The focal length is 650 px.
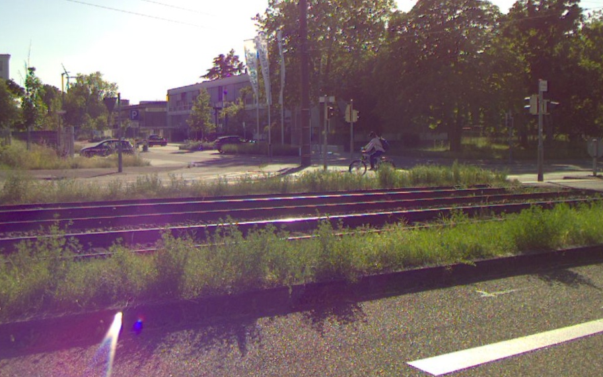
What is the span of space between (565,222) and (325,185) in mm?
7976

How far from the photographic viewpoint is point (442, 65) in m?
45.9

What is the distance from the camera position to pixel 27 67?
1204 inches

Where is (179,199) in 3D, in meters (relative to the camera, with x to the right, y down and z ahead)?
(-2.43, 0.20, 12.79)

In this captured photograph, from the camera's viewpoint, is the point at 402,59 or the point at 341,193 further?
the point at 402,59

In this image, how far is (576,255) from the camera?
8.26 meters

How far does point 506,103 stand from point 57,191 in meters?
36.4

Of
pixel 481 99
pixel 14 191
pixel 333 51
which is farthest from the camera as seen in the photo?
pixel 333 51

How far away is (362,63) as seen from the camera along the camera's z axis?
5939 cm

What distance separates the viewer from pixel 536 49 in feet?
162

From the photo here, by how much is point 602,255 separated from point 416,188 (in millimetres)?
8794

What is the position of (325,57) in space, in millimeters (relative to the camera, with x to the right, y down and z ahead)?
(2198, -12155, 62616)

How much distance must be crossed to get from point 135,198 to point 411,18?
39.7m

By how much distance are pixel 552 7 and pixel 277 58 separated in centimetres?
2561

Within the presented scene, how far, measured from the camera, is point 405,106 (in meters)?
49.7

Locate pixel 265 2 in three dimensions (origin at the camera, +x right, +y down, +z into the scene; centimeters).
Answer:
(-365, -1813, 6476)

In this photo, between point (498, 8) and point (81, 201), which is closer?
point (81, 201)

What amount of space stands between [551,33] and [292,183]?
3933 centimetres

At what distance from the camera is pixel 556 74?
46765 millimetres

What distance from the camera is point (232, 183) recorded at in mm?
14866

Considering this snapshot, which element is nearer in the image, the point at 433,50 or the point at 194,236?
the point at 194,236

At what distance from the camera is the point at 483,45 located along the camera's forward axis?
4829 centimetres

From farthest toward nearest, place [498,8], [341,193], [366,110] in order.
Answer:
[366,110]
[498,8]
[341,193]
